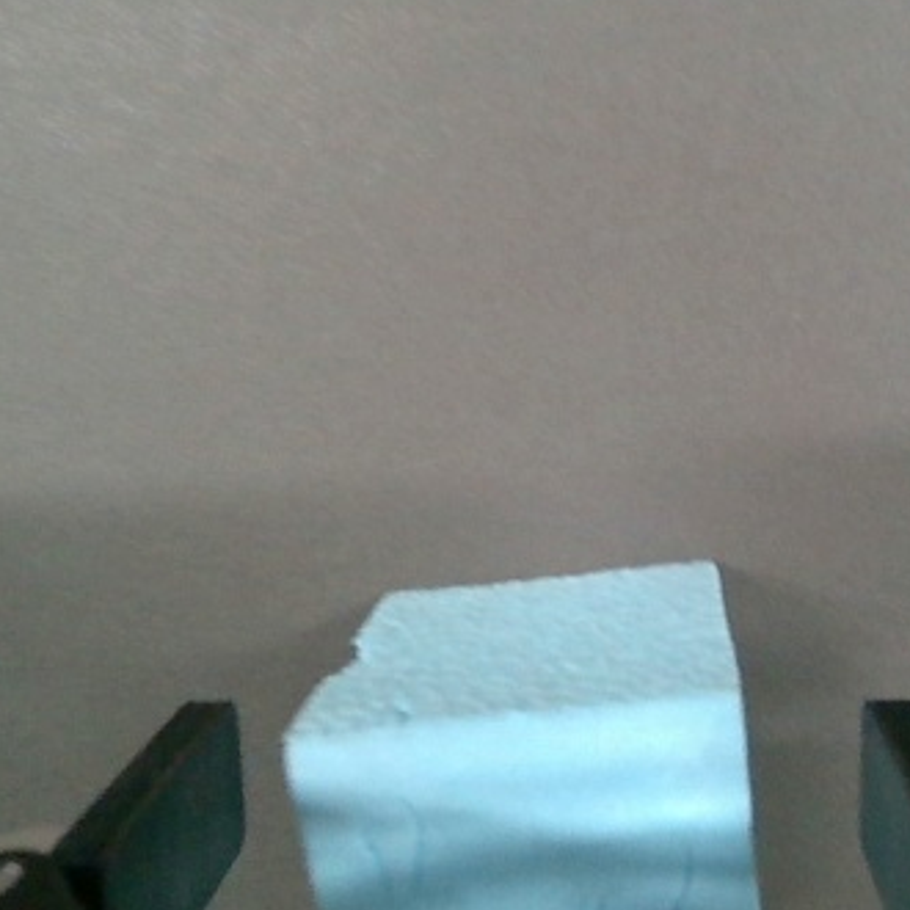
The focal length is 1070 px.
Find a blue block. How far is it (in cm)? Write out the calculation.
Position in the image: (530, 803)
Endpoints: (300, 835), (750, 788)
Size in the image = √((750 - 300)² + (835 - 788)²) = 452 px
True size ≈ 5.6 cm
Distance from the camera = focal length × true size / size in the image = 1070 × 5.6 / 452 = 13.3 cm
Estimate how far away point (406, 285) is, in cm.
18.6
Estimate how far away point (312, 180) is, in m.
0.185
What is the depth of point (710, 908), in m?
0.132
